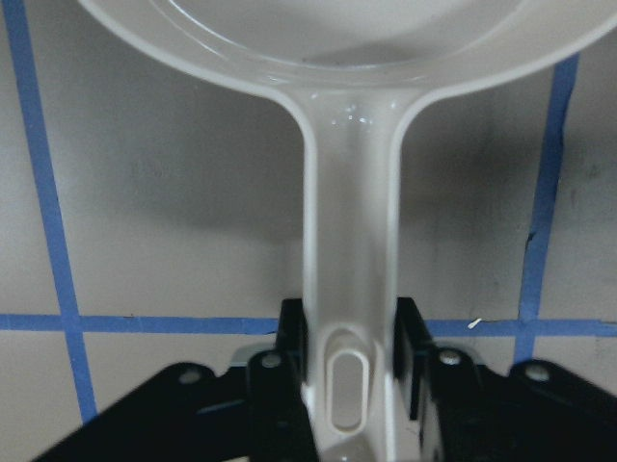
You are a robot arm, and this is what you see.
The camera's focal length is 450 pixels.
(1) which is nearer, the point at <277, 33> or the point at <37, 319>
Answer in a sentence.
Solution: The point at <277, 33> is closest.
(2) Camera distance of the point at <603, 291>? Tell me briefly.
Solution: Roughly 0.222 meters from the viewpoint.
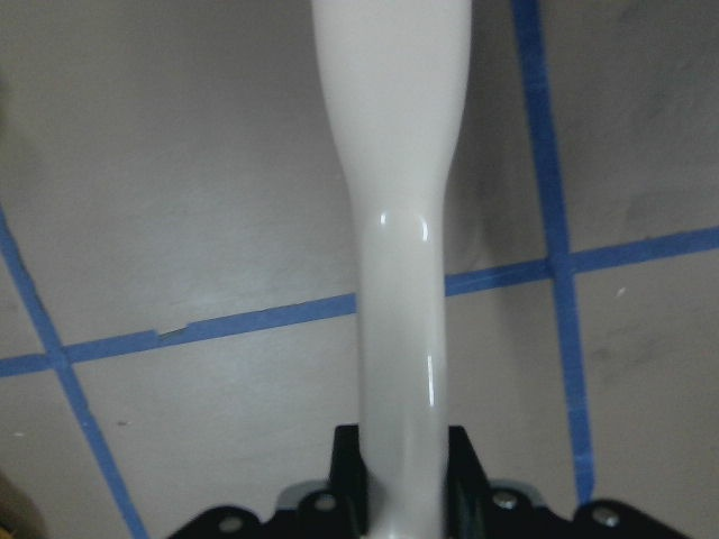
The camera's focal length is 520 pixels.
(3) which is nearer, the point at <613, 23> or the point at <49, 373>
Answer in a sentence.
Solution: The point at <613, 23> is closest.
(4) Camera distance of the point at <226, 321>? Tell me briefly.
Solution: Roughly 0.245 meters from the viewpoint.
